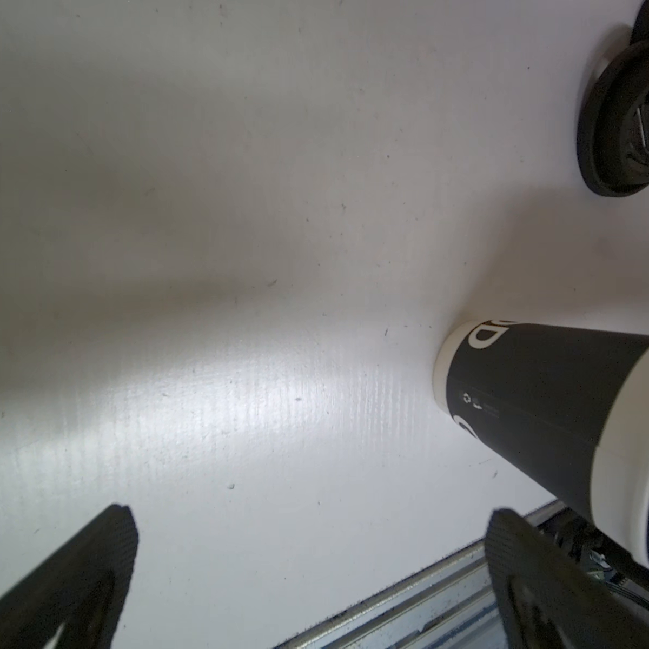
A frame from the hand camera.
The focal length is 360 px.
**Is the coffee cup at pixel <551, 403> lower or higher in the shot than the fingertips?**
In the shot, the coffee cup at pixel <551, 403> appears higher than the fingertips.

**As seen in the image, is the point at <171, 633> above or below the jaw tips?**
In the image, the point at <171, 633> is below the jaw tips.

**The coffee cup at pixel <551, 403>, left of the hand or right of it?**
I'm going with right.

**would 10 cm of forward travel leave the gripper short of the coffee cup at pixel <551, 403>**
No

